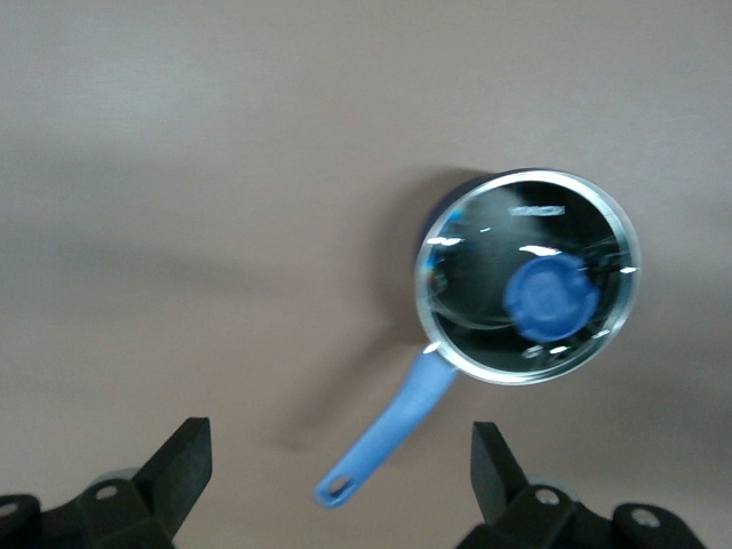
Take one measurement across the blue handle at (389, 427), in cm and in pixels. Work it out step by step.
Actual span ≈ 16.3 cm
Opposite edges: (328, 507), (443, 359)
Apparent span = √((443 − 328)² + (507 − 359)²) = 187 px
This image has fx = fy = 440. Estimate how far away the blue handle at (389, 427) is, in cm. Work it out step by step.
Distance from the camera = focal length × actual span / apparent span = 440 × 16.3 / 187 = 38.4 cm
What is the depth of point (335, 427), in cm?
47.2
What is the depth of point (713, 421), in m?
0.476
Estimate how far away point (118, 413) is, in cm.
46.6
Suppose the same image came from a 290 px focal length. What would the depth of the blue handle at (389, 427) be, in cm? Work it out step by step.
Distance from the camera = focal length × actual span / apparent span = 290 × 16.3 / 187 = 25.3 cm
